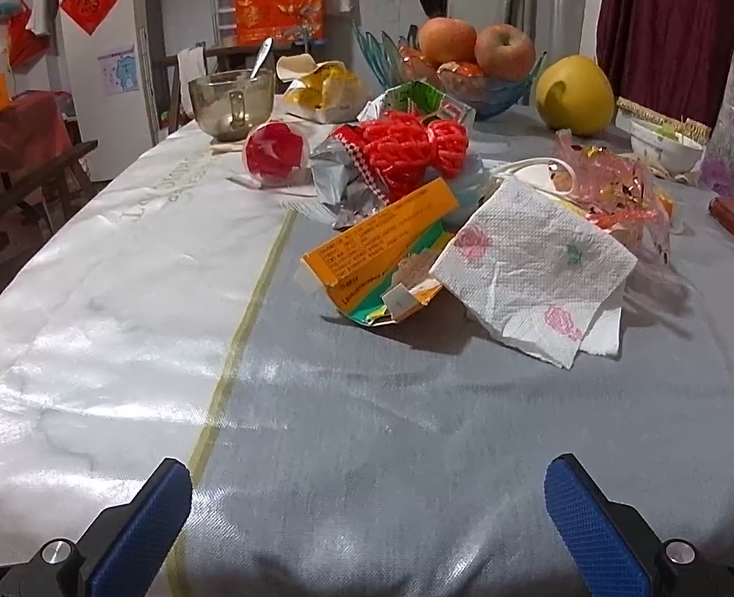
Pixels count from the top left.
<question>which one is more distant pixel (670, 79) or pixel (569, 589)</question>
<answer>pixel (670, 79)</answer>
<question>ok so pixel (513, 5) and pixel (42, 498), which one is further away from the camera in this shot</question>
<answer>pixel (513, 5)</answer>
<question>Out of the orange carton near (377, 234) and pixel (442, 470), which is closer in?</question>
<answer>pixel (442, 470)</answer>
